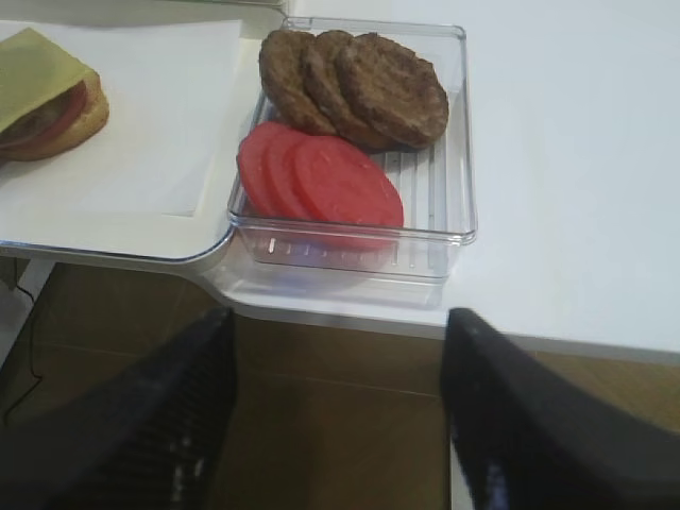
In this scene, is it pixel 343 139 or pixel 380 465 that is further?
pixel 380 465

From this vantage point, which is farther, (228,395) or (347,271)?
(347,271)

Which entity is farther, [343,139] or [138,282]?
[138,282]

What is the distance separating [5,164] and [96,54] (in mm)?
124

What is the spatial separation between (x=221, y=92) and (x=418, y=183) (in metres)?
0.169

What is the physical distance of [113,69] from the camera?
0.418 meters

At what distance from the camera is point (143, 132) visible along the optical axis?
0.378 meters

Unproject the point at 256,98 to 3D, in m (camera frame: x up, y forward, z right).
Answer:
(0.105, 0.389, -0.065)

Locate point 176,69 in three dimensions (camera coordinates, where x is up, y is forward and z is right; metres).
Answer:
(0.134, 0.413, -0.131)

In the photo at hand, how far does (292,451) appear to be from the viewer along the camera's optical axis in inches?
39.61

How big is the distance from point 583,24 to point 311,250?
33.9cm

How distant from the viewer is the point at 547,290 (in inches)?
12.06

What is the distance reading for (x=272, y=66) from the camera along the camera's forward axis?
12.96 inches

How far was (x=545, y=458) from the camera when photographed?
0.234 ft

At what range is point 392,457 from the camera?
0.998m

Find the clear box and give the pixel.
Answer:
[452, 128]

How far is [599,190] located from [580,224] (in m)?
0.035

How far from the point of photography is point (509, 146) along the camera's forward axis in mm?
371
